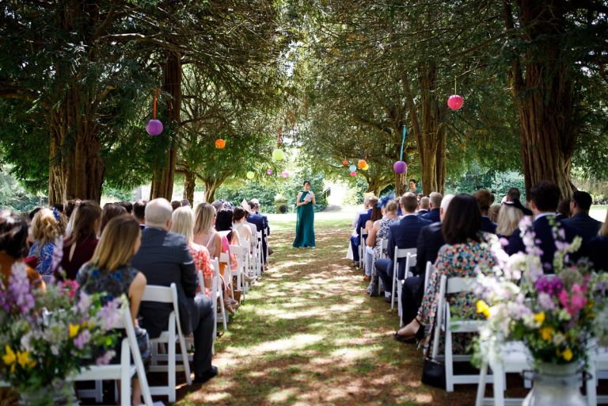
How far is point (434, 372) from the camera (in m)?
4.781
